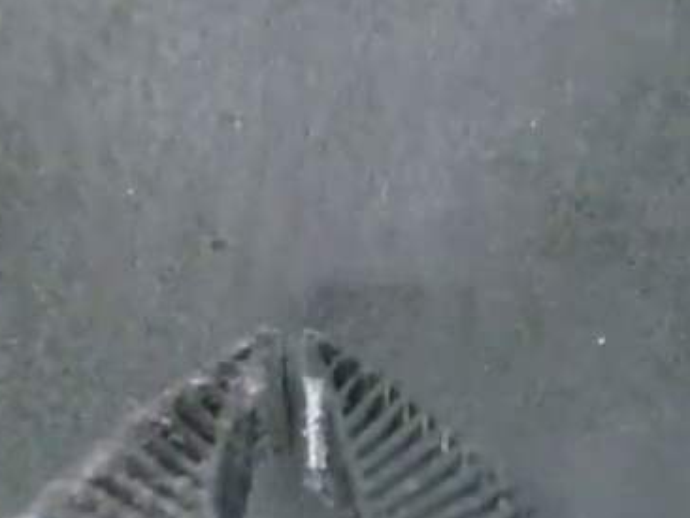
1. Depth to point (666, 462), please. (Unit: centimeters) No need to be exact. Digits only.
16
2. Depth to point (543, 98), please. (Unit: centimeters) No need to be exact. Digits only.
15
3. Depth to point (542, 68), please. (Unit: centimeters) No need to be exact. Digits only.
15
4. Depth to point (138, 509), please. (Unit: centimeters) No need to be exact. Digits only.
10
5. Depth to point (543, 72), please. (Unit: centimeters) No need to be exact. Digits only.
15
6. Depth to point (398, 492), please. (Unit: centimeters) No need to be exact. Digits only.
10
